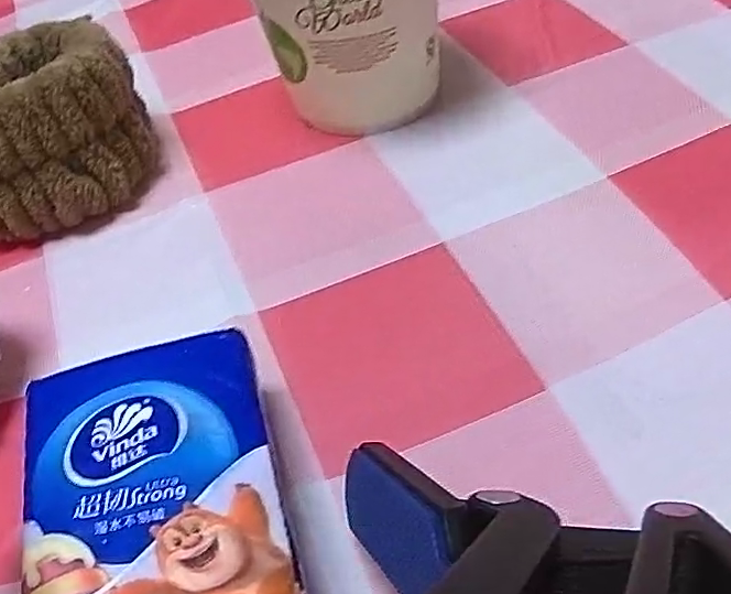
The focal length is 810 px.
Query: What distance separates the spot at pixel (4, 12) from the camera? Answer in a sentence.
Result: The camera is 37.9 centimetres from the spot at pixel (4, 12).
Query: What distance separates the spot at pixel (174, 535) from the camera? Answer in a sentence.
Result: The camera is 13.3 centimetres from the spot at pixel (174, 535).
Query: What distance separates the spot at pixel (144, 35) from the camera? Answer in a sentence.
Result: The camera is 32.6 centimetres from the spot at pixel (144, 35).
